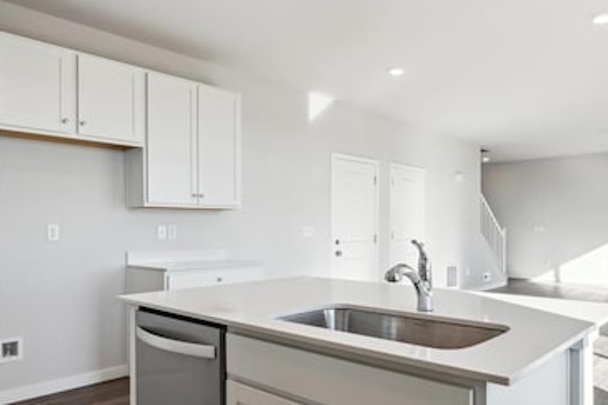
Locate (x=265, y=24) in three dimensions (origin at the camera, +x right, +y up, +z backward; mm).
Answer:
(-257, 1260, -3730)

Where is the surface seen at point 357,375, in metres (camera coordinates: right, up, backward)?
(0.14, -0.44, -1.26)

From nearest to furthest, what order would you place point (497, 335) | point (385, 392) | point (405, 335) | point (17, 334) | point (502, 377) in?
1. point (502, 377)
2. point (385, 392)
3. point (497, 335)
4. point (405, 335)
5. point (17, 334)

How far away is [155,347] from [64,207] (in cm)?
219

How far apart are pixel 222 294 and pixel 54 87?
2.08 meters

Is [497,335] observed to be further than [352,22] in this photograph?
No

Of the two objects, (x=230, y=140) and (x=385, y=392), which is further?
(x=230, y=140)

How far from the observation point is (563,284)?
9364mm

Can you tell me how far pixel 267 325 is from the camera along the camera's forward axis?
150 centimetres

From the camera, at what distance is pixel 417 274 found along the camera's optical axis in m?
1.76

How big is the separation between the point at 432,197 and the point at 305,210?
2740mm

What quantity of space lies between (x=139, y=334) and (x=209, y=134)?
8.17 ft

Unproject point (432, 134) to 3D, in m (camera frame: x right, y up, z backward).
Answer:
(1.92, 1.01, -7.46)

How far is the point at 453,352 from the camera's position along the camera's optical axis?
1.15 meters

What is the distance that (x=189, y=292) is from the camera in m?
2.21

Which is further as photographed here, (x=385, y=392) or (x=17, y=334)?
(x=17, y=334)

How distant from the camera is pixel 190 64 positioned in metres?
4.50

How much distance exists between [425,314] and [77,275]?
9.59 ft

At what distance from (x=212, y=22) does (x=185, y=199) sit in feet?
4.34

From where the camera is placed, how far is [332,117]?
5837 mm

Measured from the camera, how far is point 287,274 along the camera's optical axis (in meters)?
5.24

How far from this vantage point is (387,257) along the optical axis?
653 cm

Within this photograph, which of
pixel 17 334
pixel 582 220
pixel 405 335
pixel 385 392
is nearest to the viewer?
pixel 385 392
